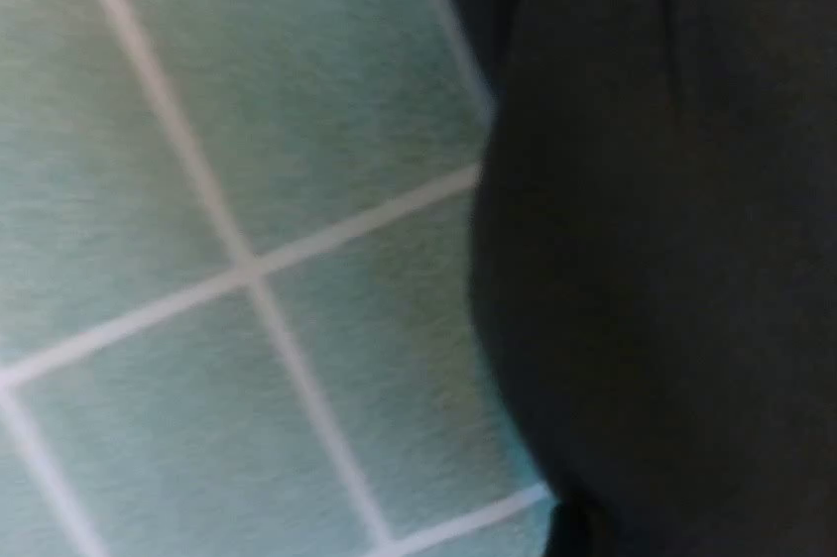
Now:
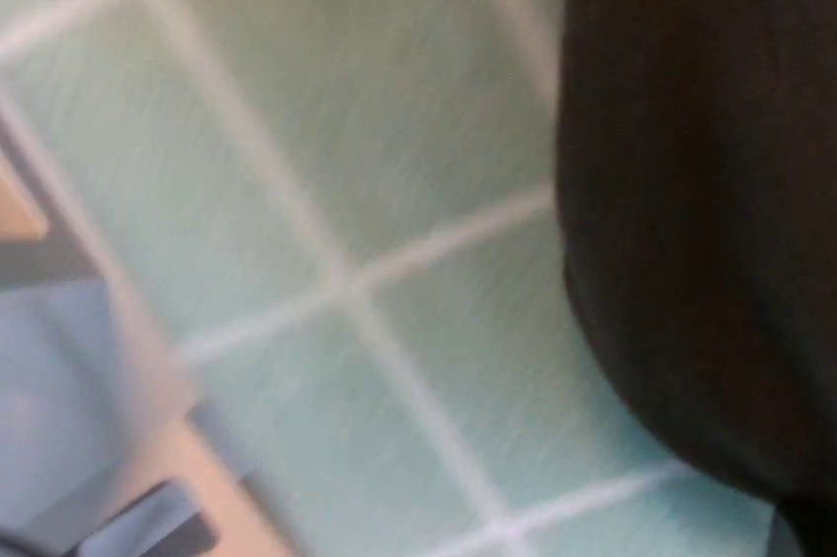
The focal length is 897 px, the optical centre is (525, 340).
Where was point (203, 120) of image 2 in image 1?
[46, 511]
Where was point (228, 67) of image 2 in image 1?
[71, 472]
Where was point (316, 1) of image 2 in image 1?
[152, 425]
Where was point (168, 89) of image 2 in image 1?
[16, 486]
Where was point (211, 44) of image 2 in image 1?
[58, 453]
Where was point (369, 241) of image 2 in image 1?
out of view
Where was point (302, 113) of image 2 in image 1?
[135, 508]
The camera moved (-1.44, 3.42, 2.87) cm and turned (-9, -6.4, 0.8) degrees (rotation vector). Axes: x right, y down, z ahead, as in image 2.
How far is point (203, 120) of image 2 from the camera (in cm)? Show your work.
In image 1: (46, 511)
Lens distortion: small
Corrected for the turn = (46, 511) rotated by (9, 6.4, -0.8) degrees = (176, 369)
Shift in y = 369 - 120 = 249 px
Pixels from centre = 369 - 340 = 29 px
Depth = (focal length × move down - pixels from centre × move ahead) / shift = (897 × 3.42 - 29 × 2.87) / 249 = (3067.74 - 83.23) / 249 = 2984.51 / 249 = 12.0 cm
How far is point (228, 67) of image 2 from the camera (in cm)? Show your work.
In image 1: (71, 472)
Lens distortion: small
Corrected for the turn = (71, 472) rotated by (9, 6.4, -0.8) degrees = (196, 332)
Shift in y = 332 - 67 = 265 px
Pixels from centre = 332 - 340 = -8 px
Depth = (focal length × move down - pixels from centre × move ahead) / shift = (897 × 3.42 - (-8) × 2.87) / 265 = (3067.74 - (-22.96)) / 265 = 3090.7 / 265 = 11.7 cm
